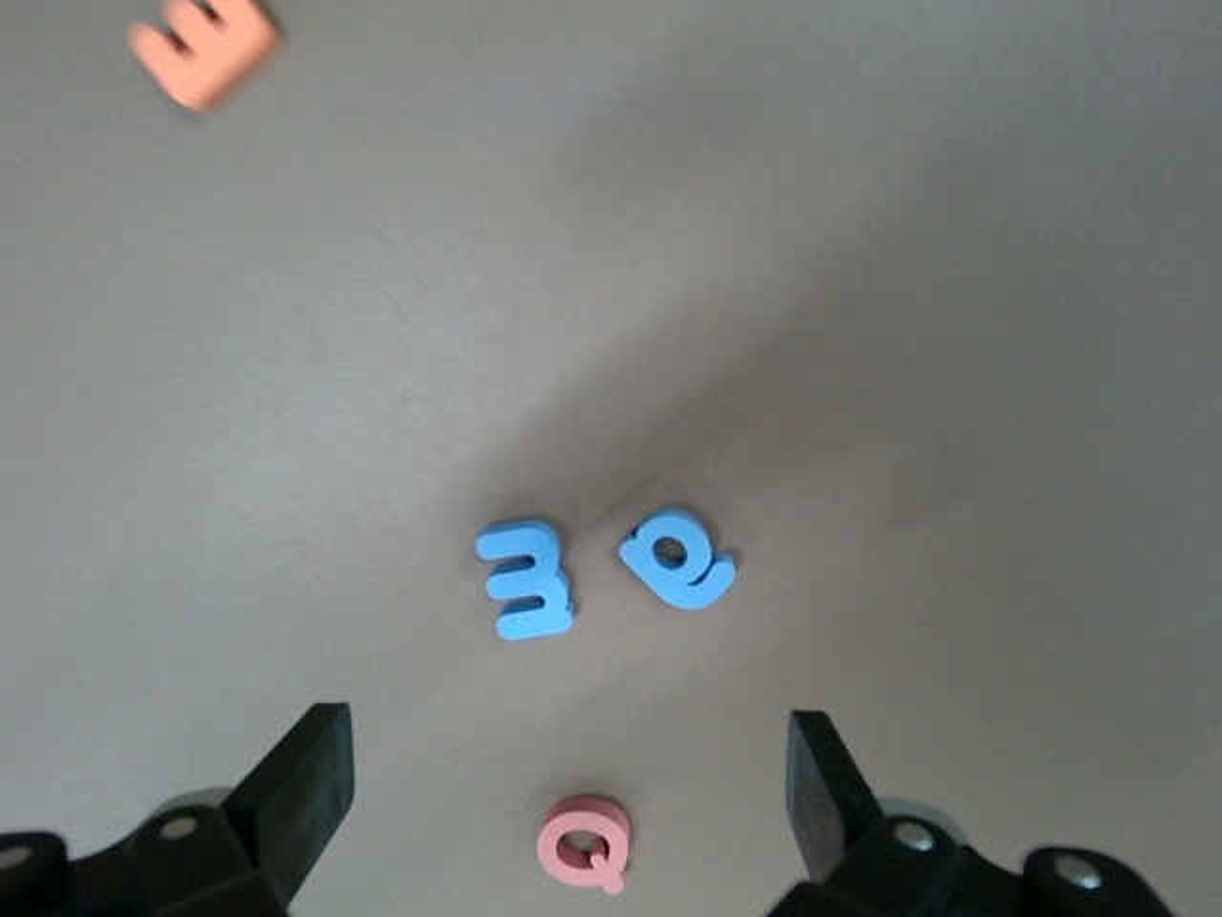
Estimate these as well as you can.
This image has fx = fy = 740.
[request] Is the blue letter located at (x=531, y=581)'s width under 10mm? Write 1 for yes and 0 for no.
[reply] 0
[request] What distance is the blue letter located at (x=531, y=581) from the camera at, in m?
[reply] 0.228m
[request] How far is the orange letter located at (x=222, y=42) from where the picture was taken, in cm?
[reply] 18.8cm
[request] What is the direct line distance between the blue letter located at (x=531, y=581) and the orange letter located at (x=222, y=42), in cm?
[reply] 16.7cm
